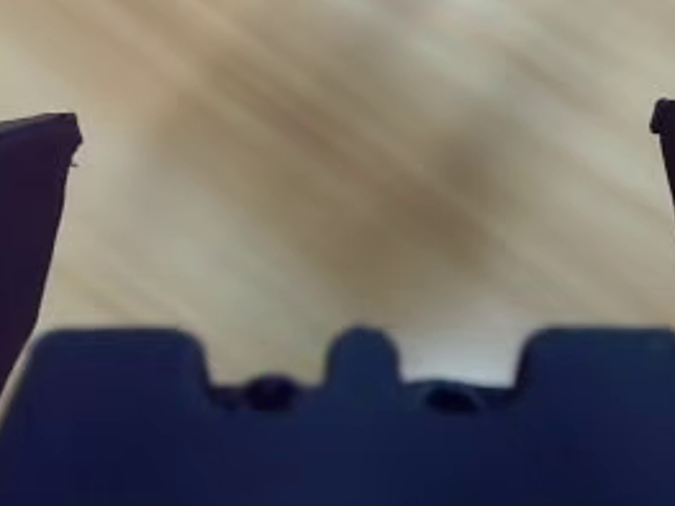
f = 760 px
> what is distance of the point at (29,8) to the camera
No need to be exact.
Around 27 centimetres
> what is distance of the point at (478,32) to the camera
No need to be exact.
Around 26 centimetres
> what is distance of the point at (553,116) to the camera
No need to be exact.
Around 25 centimetres
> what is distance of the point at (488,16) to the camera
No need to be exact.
Around 26 centimetres
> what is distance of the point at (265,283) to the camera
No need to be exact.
Around 26 centimetres
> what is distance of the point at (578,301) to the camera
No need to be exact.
Around 25 centimetres
